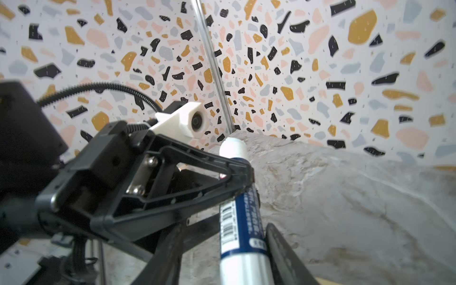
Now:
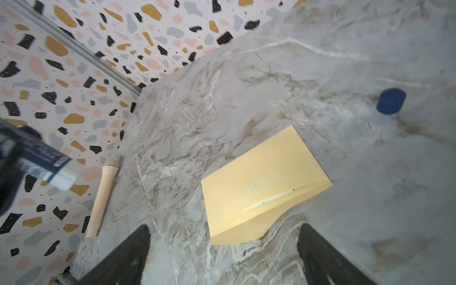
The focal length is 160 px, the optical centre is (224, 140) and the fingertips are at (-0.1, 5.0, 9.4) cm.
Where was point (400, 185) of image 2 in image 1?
out of view
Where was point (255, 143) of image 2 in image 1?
[340, 279]
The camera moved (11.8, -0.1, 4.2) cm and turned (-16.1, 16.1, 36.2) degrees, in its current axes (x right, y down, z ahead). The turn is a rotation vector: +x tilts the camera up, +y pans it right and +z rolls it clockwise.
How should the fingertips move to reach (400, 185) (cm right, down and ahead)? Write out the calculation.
Same point in image 1: out of view, so can't triangulate
Depth ≈ 19.2 cm
Right of the camera ≈ 21.1 cm
Down from the camera ≈ 5.0 cm
From the fingertips = (right, down, depth) - fingertips = (21.1, 5.0, 19.2) - (-0.1, 5.0, 9.4) = (21.2, 0.0, 9.8) cm
Would closing now pinch that exact spot? no
